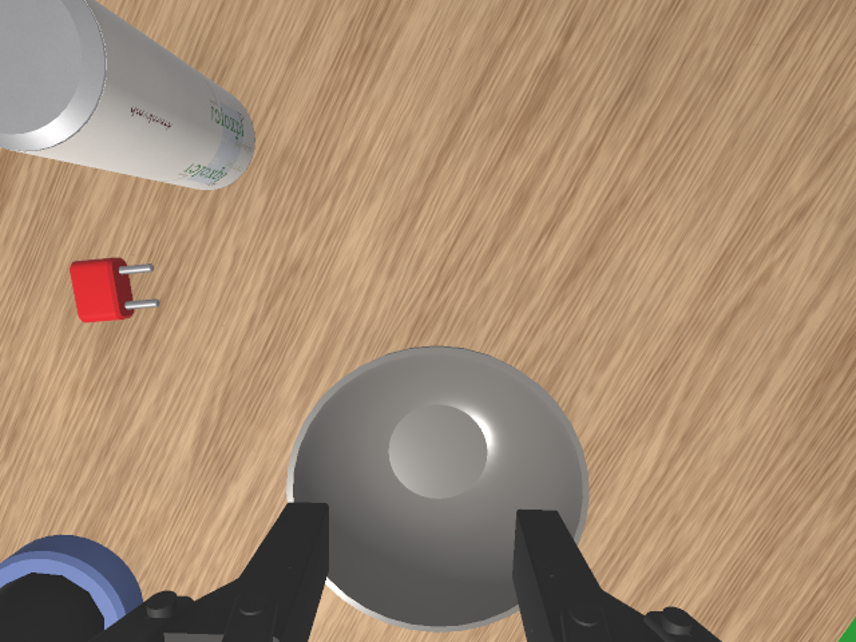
[request] Which way should you move, and how far in each direction, so you point directly at the can at <114, 98>?
[reply] 3.7 in left; 4.4 in up.
[request] What is the lateral distance, with direction, from the gripper tips to the bowl at <435, 483>?
[reply] 0.2 in right.
[request] Is my hand nearer to the point at <498, 518> or to the charger at <106, 289>?
[reply] The point at <498, 518>.
[request] What 3D move, in the hand's own frame, puts the fingertips on the point at <848, 258>?
[reply] 8.8 in right; 2.2 in up; 6.8 in forward.
[request] Does the end effector have to travel left to line up with the point at <206, 195>? Reply YES or NO.
[reply] YES.
